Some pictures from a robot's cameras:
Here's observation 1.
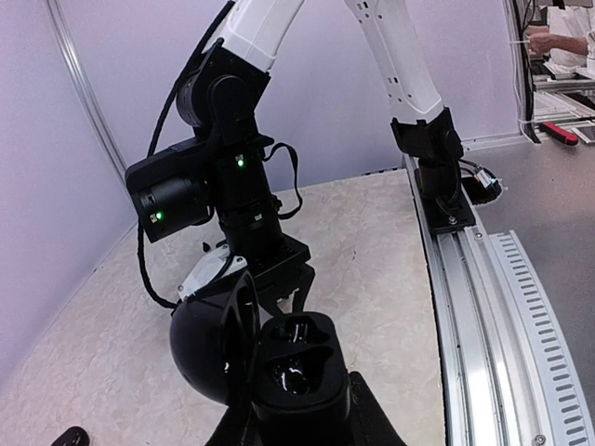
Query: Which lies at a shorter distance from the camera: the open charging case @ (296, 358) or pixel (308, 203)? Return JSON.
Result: {"value": "open charging case @ (296, 358)"}
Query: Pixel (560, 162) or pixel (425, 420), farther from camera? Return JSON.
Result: {"value": "pixel (560, 162)"}
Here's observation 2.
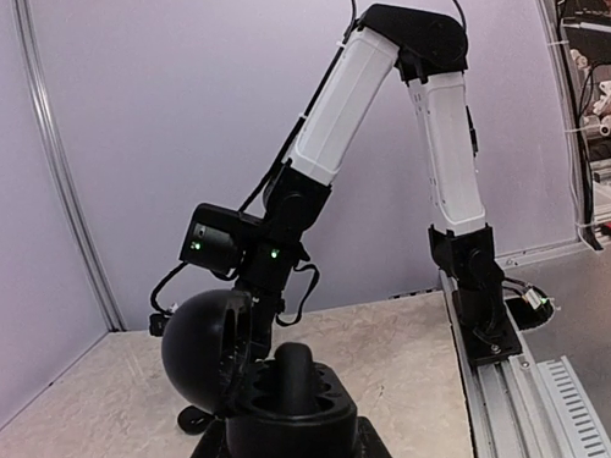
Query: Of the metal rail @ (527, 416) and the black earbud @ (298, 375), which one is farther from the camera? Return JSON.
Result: {"value": "metal rail"}
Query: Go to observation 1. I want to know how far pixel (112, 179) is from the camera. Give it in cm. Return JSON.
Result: {"value_cm": 82.0}
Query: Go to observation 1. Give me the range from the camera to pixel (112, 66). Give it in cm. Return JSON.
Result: {"value_cm": 67.8}
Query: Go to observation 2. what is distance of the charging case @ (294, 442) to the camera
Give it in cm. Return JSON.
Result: {"value_cm": 6.4}
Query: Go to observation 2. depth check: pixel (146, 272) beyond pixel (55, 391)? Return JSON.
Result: {"value": true}
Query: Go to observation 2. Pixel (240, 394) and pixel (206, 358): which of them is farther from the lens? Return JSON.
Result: {"value": "pixel (206, 358)"}
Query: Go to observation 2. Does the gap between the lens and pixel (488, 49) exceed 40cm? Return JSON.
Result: {"value": true}
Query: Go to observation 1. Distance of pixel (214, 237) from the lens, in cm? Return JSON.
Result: {"value_cm": 62.3}
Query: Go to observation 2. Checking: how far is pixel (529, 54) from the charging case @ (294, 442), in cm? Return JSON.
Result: {"value_cm": 76.9}
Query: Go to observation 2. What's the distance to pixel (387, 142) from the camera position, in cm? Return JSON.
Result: {"value_cm": 72.4}
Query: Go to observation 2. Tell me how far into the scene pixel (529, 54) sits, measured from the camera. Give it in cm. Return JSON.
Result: {"value_cm": 63.6}
